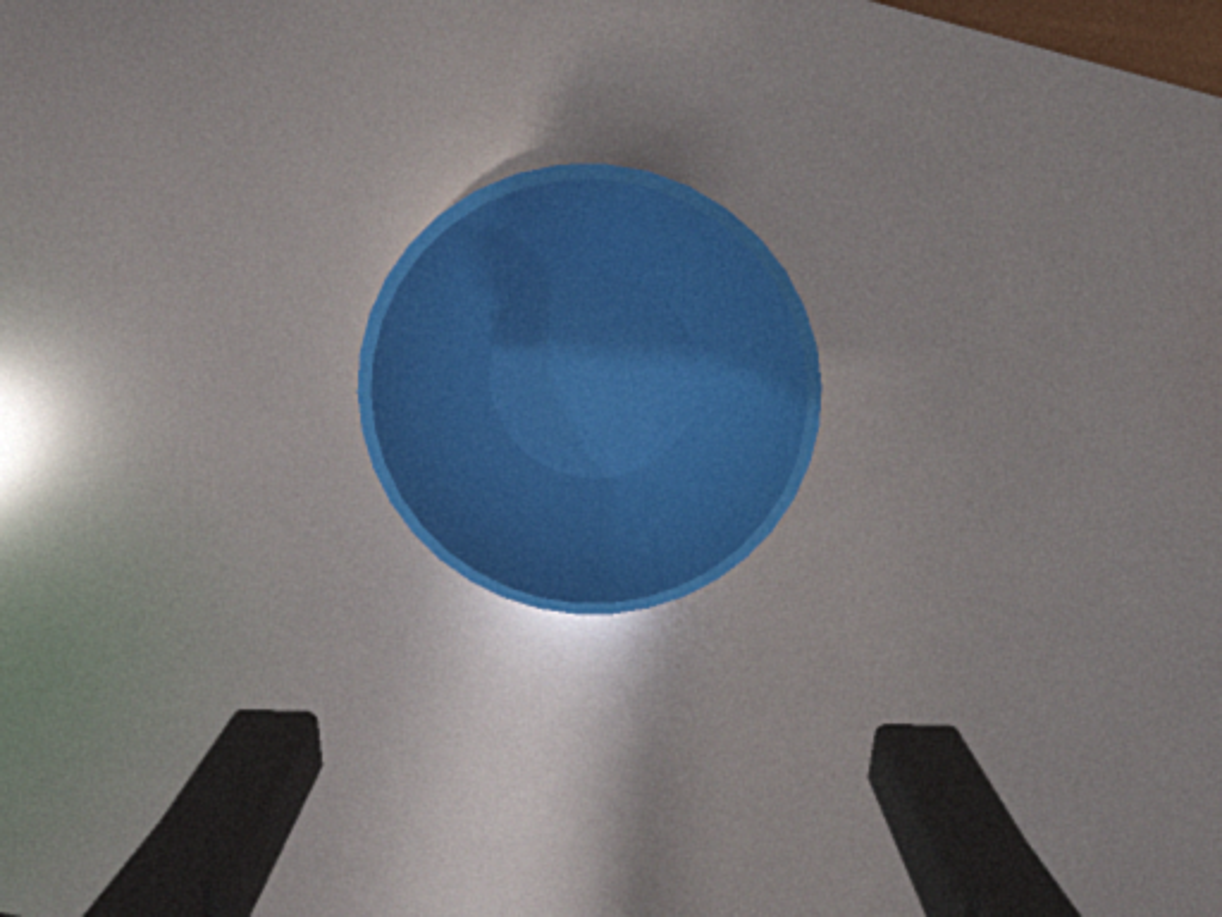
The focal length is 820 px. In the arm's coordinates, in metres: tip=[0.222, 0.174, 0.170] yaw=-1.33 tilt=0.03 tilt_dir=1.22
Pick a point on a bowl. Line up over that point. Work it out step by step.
Bowl: at (590, 388)
Spot straight below the gripper: (616, 414)
Gap right in the picture ~ -0.008 m
Gap up in the picture ~ 0.007 m
Picture right, in the arm's axes = (cos(yaw), sin(yaw)) = (cos(-1.33), sin(-1.33)) = (0.238, -0.971)
Picture up, in the arm's axes = (-sin(yaw), cos(yaw)) = (0.971, 0.238)
Move = gap right * picture right + gap up * picture up = -0.008 * (0.238, -0.971) + 0.007 * (0.971, 0.238) = (0.005, 0.009) m
Goal = tip + move = (0.222, 0.174) + (0.005, 0.009) = (0.227, 0.183) m
Distance to move = sqrt(0.005**2 + 0.009**2) = 0.010 m
Lined up to begin with (within 0.02 m)? 0.010 < 0.02, so yes
